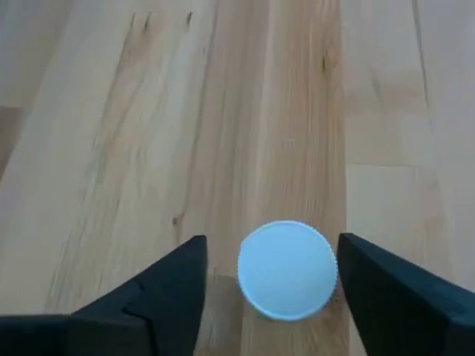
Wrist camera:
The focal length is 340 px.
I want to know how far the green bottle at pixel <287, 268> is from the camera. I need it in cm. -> ~8.9cm.
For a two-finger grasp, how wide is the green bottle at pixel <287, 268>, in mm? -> ~27mm.
